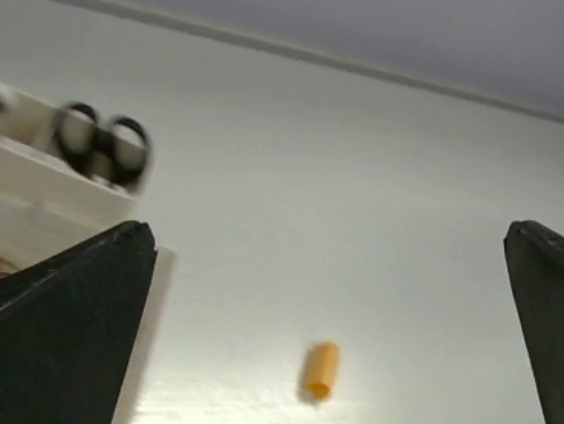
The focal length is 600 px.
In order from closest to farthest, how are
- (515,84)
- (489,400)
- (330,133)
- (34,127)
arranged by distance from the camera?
1. (34,127)
2. (489,400)
3. (330,133)
4. (515,84)

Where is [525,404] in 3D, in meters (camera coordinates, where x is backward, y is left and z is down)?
(-0.567, -0.235, 0.186)

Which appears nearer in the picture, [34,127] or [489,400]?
[34,127]

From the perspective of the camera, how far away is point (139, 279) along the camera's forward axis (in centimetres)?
14.8

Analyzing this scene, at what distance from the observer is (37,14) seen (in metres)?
0.597

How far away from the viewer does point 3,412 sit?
0.096 meters

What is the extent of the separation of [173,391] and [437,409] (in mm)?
231

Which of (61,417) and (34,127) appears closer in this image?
(61,417)

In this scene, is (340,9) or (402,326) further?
(340,9)

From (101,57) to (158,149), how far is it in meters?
0.118

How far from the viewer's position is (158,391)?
446mm

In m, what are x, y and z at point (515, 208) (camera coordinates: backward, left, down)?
(-0.735, -0.298, -0.003)

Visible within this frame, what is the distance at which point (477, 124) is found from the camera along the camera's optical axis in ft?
2.659

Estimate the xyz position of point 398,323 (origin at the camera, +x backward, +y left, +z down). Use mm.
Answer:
(-561, -110, 104)

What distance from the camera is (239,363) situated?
0.479 m

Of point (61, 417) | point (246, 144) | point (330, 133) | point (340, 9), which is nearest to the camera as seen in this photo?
point (61, 417)

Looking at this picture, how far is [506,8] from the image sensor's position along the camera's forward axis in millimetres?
752

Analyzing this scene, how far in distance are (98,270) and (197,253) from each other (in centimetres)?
39.6

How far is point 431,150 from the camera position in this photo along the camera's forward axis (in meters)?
0.733

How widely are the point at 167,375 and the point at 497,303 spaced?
35.8 centimetres

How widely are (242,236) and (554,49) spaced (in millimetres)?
580

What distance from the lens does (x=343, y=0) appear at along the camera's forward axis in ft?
2.336

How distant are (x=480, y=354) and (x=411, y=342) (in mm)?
80
